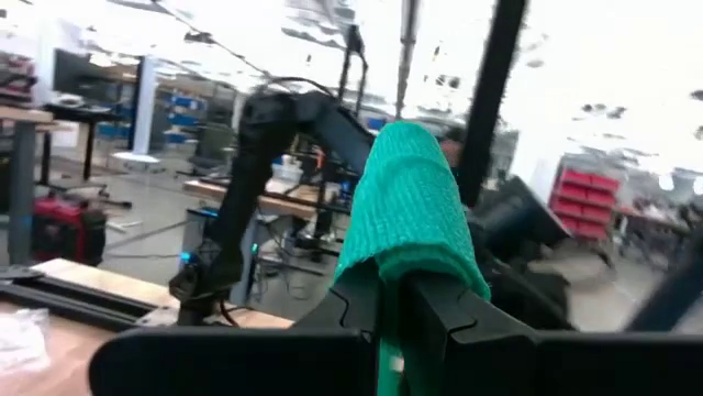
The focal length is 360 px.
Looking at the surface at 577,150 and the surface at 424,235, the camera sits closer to the surface at 424,235.
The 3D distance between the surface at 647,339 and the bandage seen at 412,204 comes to 0.2 ft.
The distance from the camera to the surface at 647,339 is 0.1 ft.
